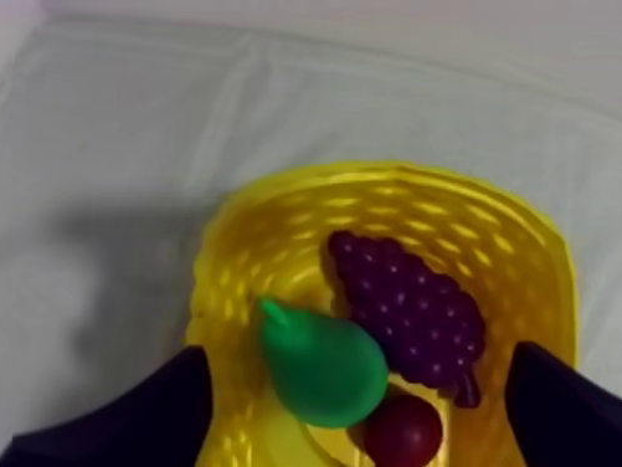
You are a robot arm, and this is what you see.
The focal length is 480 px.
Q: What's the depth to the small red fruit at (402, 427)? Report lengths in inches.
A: 10 in.
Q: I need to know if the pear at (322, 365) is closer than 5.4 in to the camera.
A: No.
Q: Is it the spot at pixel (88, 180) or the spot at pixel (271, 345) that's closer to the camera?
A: The spot at pixel (271, 345).
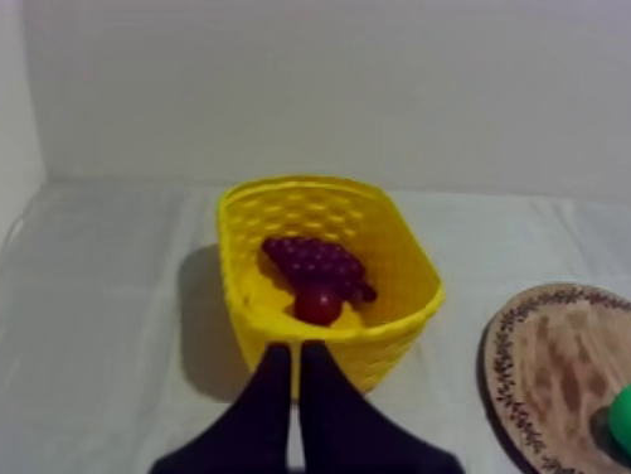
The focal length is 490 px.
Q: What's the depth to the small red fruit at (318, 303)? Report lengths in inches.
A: 20 in.
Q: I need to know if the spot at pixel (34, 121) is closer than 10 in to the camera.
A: No.
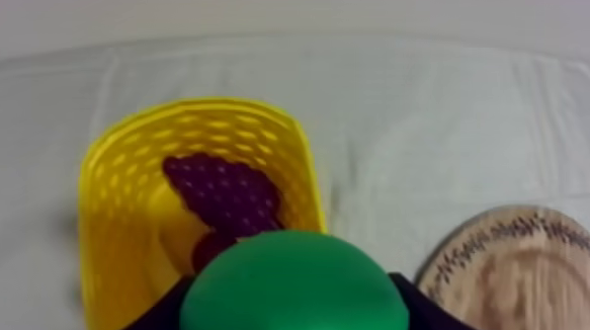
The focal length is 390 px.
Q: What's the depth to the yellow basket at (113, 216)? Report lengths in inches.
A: 13 in.
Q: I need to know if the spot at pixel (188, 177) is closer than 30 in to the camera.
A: Yes.
